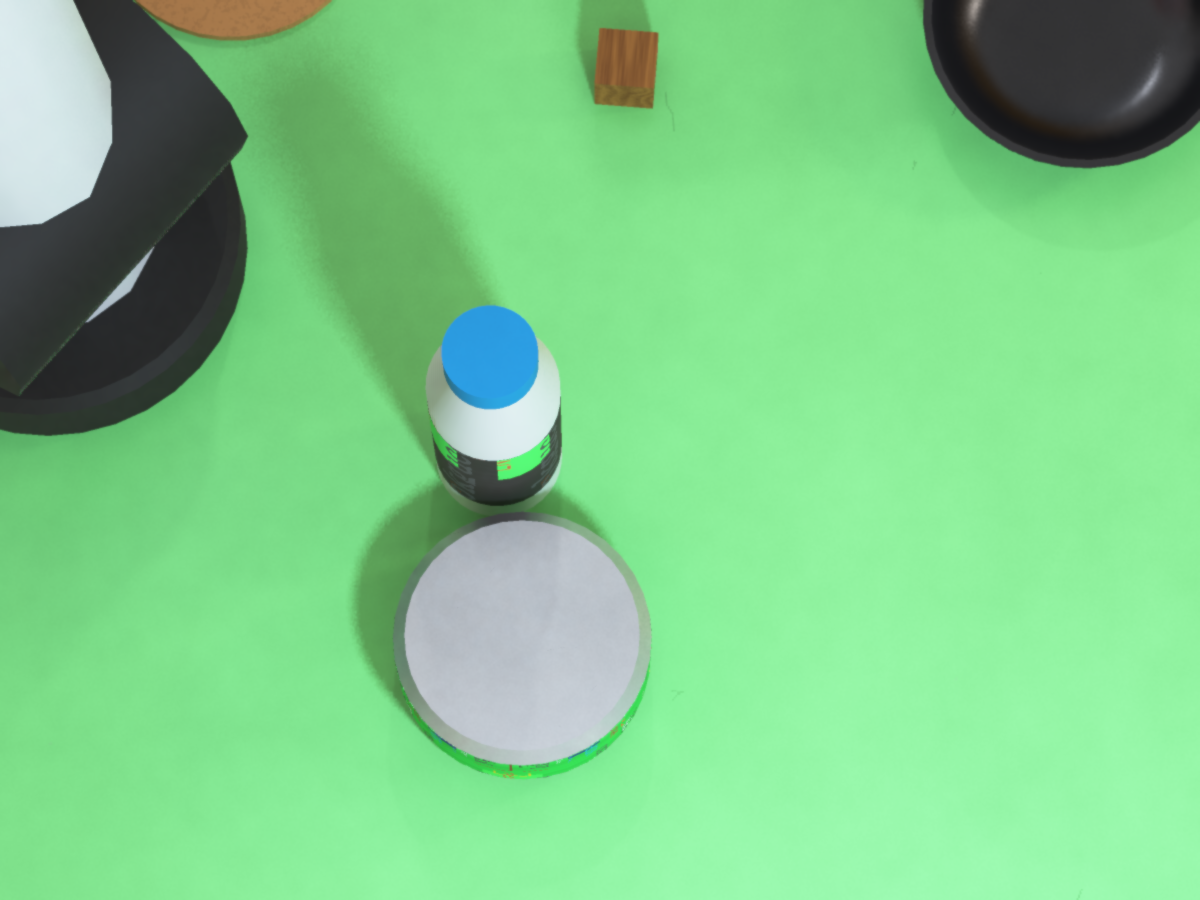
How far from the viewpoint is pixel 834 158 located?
52.68 inches

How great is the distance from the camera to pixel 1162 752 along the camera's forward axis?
4.214ft

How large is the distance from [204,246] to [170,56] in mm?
105

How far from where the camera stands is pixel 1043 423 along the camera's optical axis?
4.310ft

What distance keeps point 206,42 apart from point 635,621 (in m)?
0.264

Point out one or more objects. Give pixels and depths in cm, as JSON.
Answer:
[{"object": "bottle", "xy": [495, 412], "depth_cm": 120.3}, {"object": "can", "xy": [522, 645], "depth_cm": 125.7}]

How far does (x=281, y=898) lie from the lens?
1271 millimetres

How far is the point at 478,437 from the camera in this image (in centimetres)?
121.5

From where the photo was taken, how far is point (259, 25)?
4.416ft

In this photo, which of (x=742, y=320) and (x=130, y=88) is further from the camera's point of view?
(x=742, y=320)

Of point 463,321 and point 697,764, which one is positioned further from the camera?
point 697,764

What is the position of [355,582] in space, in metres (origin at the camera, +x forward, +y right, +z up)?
(1.299, -0.083, -0.045)

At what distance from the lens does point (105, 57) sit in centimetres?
119.6

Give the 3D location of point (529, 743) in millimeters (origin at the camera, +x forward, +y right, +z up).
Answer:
(1249, -23, -95)

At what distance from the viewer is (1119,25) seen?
4.418 ft

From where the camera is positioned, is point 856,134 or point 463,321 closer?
point 463,321

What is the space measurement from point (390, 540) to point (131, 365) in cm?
10.6

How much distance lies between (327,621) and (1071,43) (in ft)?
1.080
